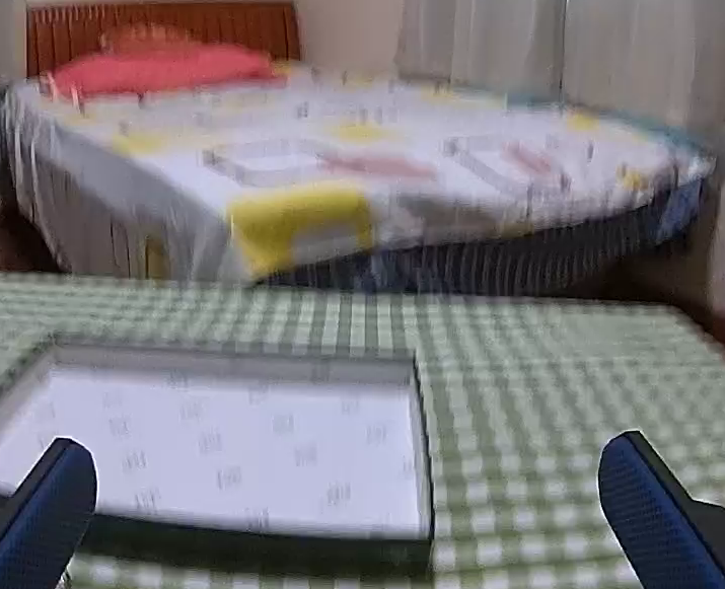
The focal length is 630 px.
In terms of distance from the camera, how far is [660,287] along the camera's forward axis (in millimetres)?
1808

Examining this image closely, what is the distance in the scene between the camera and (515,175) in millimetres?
1179

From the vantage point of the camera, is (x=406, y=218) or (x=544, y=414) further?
(x=406, y=218)

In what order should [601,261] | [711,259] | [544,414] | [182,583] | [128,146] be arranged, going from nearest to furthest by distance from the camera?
[182,583]
[544,414]
[128,146]
[601,261]
[711,259]

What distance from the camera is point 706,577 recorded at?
0.074 metres

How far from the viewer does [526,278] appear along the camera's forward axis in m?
1.169

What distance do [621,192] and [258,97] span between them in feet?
3.804

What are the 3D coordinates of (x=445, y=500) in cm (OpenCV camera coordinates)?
(5.6, 13.9, 40.3)

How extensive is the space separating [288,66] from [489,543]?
283.0 cm

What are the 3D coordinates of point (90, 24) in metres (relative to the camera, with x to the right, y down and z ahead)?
(-1.185, -1.170, 2.346)

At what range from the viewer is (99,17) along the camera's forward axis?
7.755ft

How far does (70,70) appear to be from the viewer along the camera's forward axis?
7.109 ft

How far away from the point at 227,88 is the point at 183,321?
5.926 ft

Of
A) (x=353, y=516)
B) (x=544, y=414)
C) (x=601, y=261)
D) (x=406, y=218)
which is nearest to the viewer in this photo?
(x=353, y=516)

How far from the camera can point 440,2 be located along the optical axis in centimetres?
214.3

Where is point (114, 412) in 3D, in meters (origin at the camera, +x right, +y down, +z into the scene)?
(-0.202, 0.098, 0.475)

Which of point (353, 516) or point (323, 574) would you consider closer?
point (323, 574)

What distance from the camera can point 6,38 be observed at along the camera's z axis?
2.077m

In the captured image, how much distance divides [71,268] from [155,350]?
1111 mm

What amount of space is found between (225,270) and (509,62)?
155.2cm

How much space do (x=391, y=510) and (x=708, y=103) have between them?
1.573m

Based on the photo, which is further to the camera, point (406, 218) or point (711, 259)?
point (711, 259)

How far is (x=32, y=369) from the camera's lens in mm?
480
